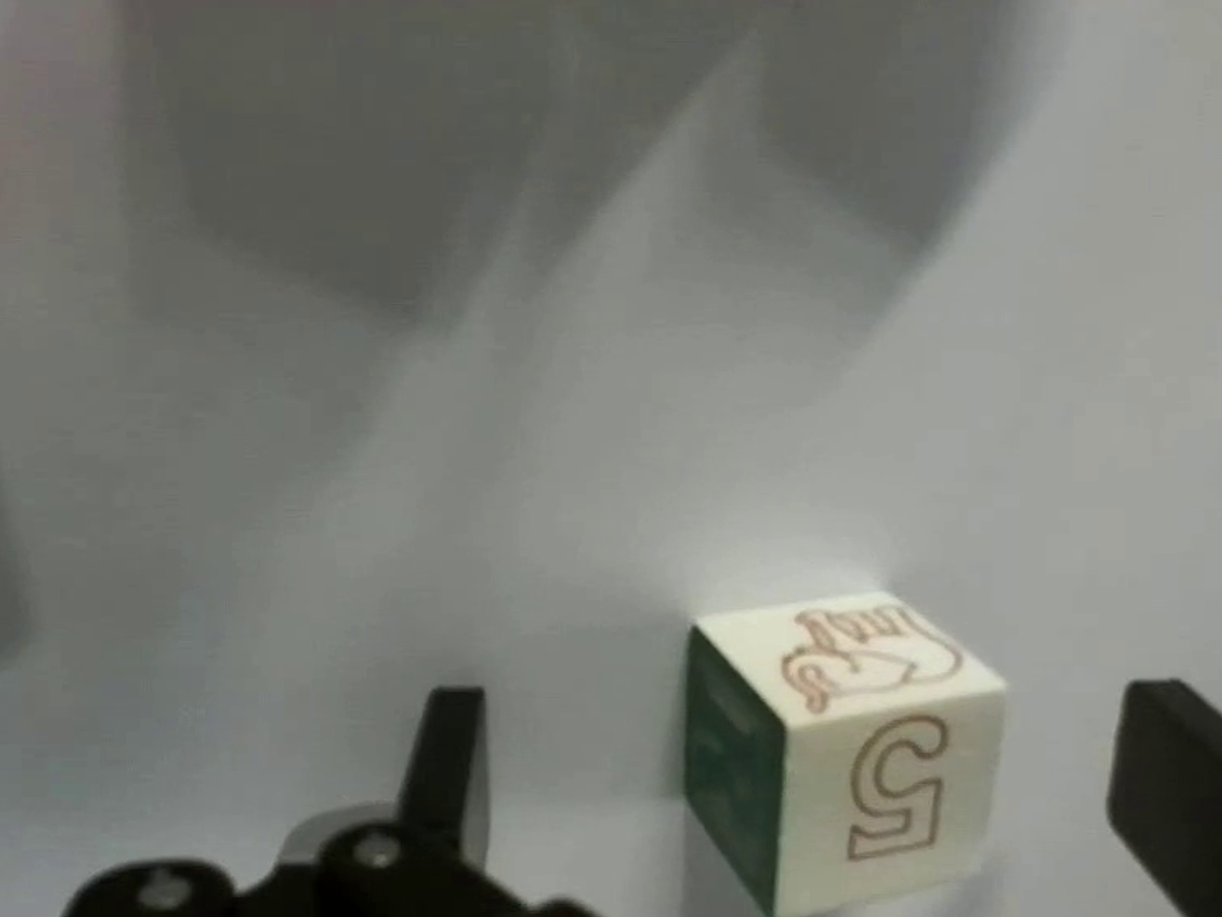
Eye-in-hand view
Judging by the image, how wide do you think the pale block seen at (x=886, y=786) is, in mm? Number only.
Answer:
45
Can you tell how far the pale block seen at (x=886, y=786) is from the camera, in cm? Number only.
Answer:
14.7
